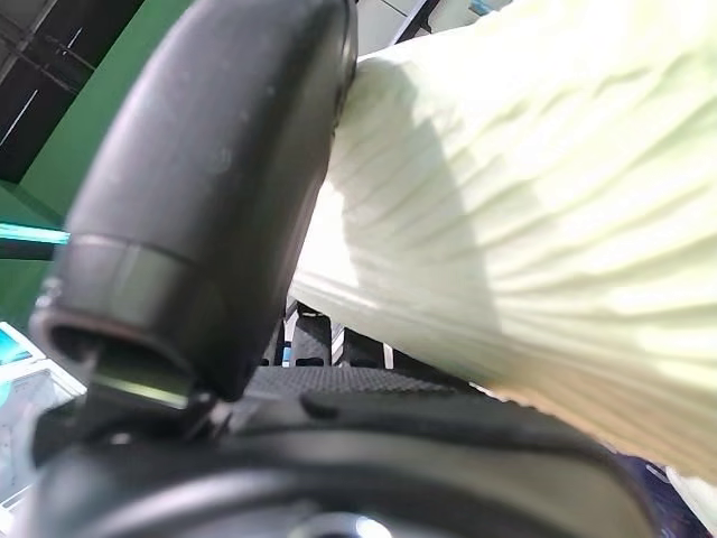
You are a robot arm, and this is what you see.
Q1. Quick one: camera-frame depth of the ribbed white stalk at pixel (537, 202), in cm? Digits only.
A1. 6.5

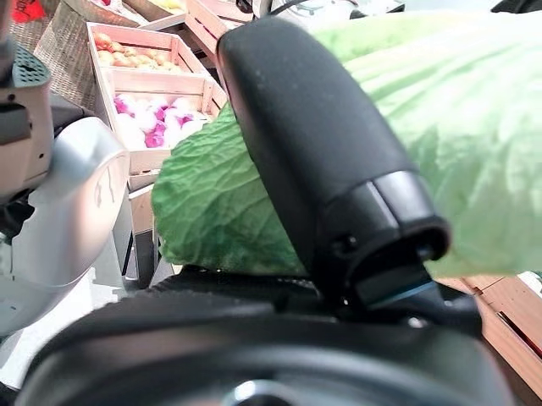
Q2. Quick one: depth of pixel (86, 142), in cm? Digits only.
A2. 20.2

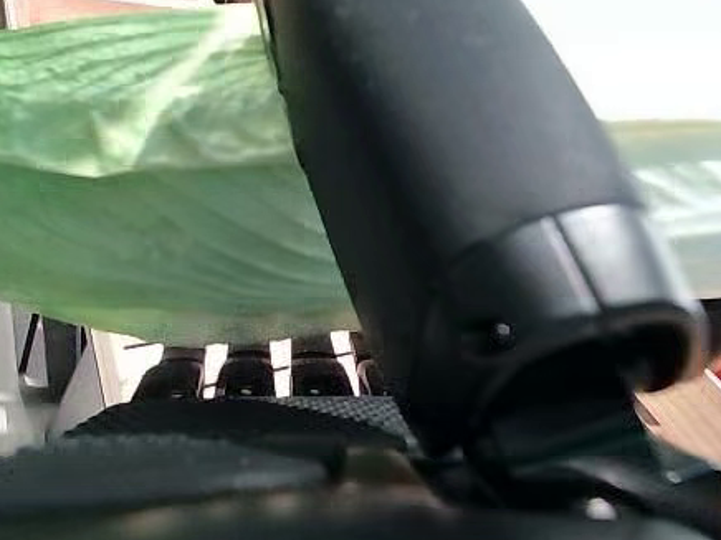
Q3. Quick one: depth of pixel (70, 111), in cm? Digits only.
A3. 9.5

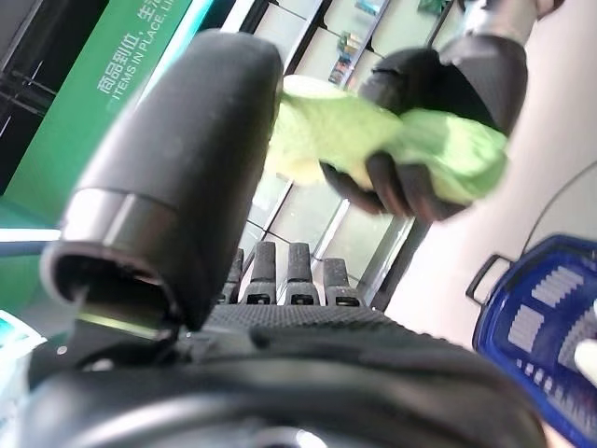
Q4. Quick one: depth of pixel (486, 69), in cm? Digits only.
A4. 20.7

